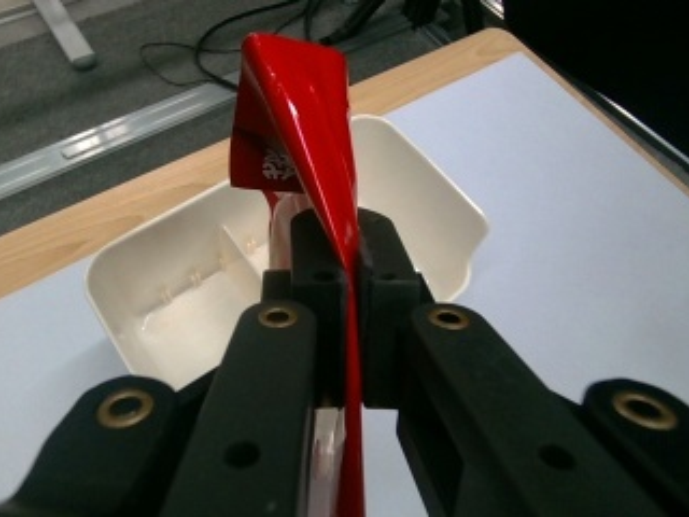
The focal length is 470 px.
The z-distance from the camera to the spot at pixel 52,160 is 112.9 cm.
Depth-wise, of the spot at pixel 386,197 and the spot at pixel 276,162, the nearer is the spot at pixel 276,162.
The distance from the camera to the spot at pixel 252,337 comes out to 7.2 cm.
